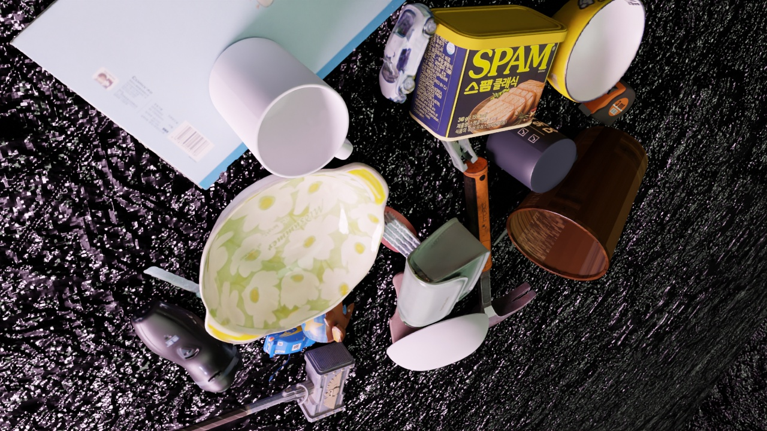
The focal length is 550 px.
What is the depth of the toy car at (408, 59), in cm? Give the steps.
Edges: (423, 4), (388, 99)
Actual span across the line of sight ~ 9.1 cm
Span in pixels = sqrt((423 - 388)**2 + (99 - 4)**2) = 101 px
Depth = focal length * actual span / span in pixels = 550 * 9.1 / 101 = 49.6 cm
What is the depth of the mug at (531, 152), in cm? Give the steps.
Edges: (490, 134), (559, 183)
Actual span across the line of sight ~ 10.2 cm
Span in pixels = sqrt((559 - 490)**2 + (183 - 134)**2) = 85 px
Depth = focal length * actual span / span in pixels = 550 * 10.2 / 85 = 66.0 cm
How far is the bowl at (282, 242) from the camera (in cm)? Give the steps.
Edges: (202, 254), (377, 254)
Actual span across the line of sight ~ 17.1 cm
Span in pixels = 377 - 202 = 175 px
Depth = focal length * actual span / span in pixels = 550 * 17.1 / 175 = 53.7 cm
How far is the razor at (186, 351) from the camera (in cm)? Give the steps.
Edges: (140, 309), (234, 380)
Actual span across the line of sight ~ 11.6 cm
Span in pixels = sqrt((234 - 140)**2 + (380 - 309)**2) = 118 px
Depth = focal length * actual span / span in pixels = 550 * 11.6 / 118 = 54.1 cm
